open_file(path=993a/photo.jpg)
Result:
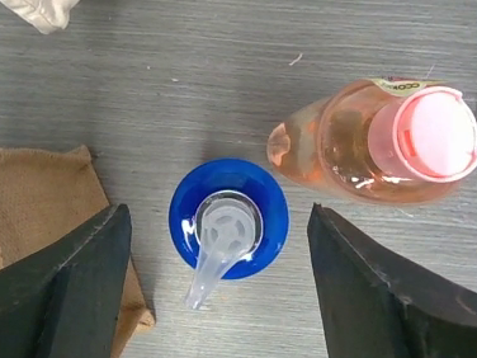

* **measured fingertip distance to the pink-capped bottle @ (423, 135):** 3 inches
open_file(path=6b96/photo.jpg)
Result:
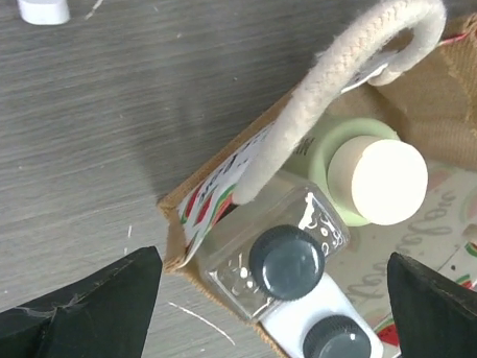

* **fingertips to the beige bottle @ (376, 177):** 4 inches
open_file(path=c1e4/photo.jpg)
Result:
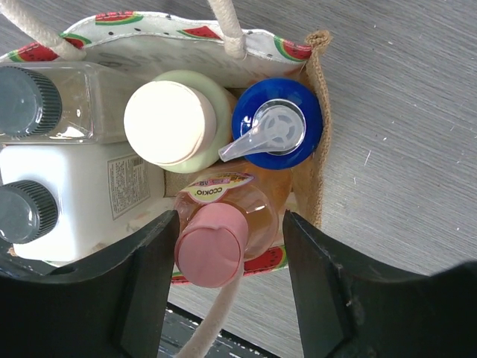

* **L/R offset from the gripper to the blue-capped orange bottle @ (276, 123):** 1 inch right
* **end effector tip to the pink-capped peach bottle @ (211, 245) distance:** 1 inch
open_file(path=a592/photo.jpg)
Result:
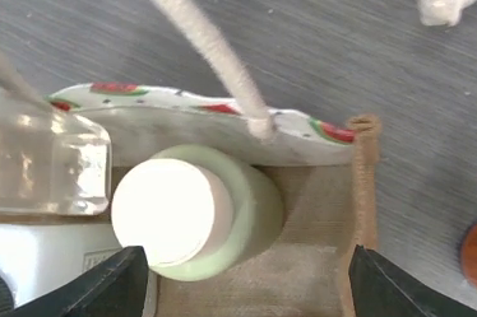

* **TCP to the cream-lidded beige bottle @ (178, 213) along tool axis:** 2 inches
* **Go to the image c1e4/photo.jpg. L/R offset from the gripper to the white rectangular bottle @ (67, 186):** 4 inches left
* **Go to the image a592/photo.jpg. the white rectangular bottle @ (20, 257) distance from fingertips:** 5 inches
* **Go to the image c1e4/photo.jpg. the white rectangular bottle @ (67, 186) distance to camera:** 7 inches
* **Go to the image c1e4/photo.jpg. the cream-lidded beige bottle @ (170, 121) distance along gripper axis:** 2 inches
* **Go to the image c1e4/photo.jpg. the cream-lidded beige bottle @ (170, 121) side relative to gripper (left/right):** left
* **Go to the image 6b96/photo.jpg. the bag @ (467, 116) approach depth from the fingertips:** 5 inches
